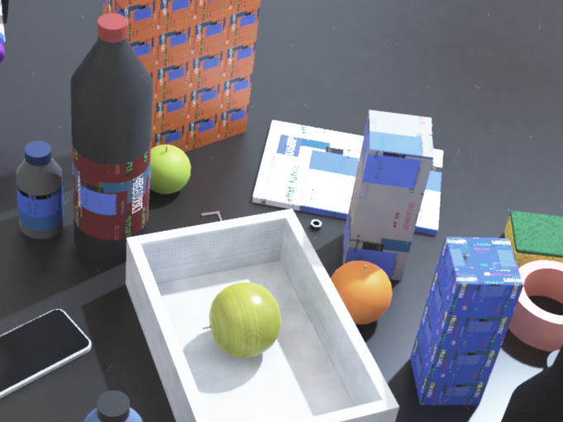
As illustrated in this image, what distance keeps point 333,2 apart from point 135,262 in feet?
2.436

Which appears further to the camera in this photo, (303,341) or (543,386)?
(303,341)

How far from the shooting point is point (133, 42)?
4.284 ft

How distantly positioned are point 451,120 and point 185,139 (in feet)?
1.296

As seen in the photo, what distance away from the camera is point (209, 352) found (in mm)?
1228

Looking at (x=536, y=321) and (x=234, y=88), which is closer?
(x=536, y=321)

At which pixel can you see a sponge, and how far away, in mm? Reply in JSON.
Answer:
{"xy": [555, 241], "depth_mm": 1375}

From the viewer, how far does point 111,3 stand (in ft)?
4.225

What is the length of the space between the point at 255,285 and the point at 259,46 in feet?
1.900

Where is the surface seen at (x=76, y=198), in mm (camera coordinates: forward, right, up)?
(1272, -235, 15)

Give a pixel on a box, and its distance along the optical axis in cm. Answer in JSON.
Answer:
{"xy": [388, 190], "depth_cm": 125.2}

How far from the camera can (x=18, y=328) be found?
3.992ft

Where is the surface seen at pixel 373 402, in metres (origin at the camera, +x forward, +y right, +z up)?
(1.111, 0.092, -0.192)

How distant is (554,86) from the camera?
1.689 m

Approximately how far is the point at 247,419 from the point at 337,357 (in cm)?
12.3

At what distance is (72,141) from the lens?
1225 millimetres

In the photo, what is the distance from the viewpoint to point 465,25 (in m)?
1.790

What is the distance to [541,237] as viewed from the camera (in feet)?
4.520
